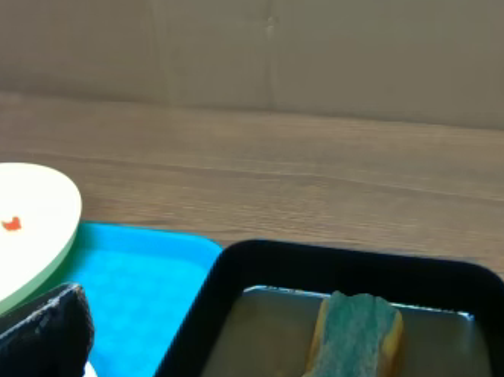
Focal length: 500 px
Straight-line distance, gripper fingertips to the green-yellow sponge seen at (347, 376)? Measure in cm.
19.8
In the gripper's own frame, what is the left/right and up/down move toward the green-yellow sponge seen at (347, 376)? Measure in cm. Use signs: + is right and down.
[1.2, 16.0]
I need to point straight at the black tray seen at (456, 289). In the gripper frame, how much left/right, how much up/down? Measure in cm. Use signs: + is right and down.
[8.6, 16.2]
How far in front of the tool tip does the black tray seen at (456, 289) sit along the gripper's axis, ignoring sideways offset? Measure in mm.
183
